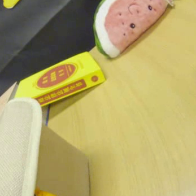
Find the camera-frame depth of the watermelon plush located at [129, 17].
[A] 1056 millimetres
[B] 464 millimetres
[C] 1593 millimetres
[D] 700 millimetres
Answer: [B]
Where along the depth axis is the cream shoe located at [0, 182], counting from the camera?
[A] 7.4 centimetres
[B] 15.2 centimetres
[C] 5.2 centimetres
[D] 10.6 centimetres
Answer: [D]
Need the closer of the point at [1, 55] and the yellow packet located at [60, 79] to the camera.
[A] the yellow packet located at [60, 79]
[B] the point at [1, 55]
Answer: [A]
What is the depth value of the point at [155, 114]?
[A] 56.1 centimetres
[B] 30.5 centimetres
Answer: [B]
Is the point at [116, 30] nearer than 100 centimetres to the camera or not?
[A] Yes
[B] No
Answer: [A]
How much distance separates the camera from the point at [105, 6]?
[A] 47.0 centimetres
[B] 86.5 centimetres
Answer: [A]
